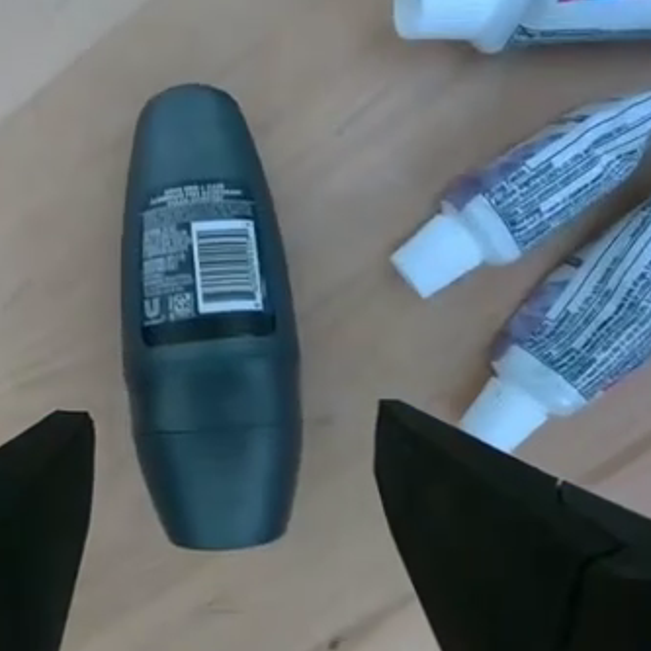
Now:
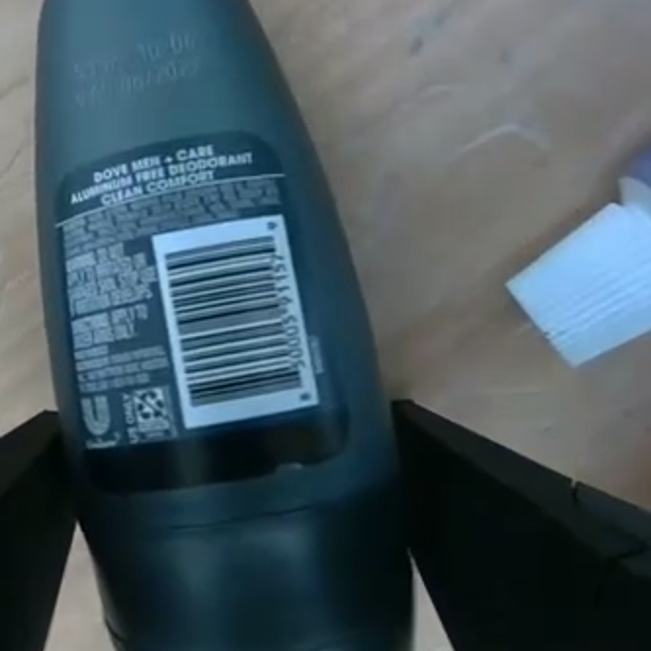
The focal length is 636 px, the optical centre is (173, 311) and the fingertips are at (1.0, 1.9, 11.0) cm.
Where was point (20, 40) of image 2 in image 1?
[123, 124]
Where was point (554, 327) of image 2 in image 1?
[412, 277]
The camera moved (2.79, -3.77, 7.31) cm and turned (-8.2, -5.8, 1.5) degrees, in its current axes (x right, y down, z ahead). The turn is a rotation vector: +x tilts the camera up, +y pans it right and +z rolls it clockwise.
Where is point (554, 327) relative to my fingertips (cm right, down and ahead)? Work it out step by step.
Match in image 1: (412, 277)
Lens distortion: small
Corrected for the turn = (412, 277) rotated by (8.2, 5.8, -1.5) degrees = (492, 173)
Parallax in y = 173 - 327 = -154 px
Pixels from centre = 173 - 311 = -138 px
Depth = (focal length · move down - pixels from centre · move ahead) / parallax = (636 · (-3.77) - (-138) · 7.31) / (-154) = (-2397.72 - (-1008.78)) / (-154) = -1388.94 / (-154) = 9.0 cm
Right of the camera = (x - centre x) · depth / focal length = (554 - 173) · 9.0 / 636 = 5.4 cm
Down from the camera = (y - centre y) · depth / focal length = (327 - 311) · 9.0 / 636 = 0.2 cm
From the fingertips = (right, down, depth) - fingertips = (5.4, 0.2, 9.0) - (1.0, 1.9, 11.0) = (4.4, -1.7, -2.0) cm
Would the fingertips close on that exact spot? no
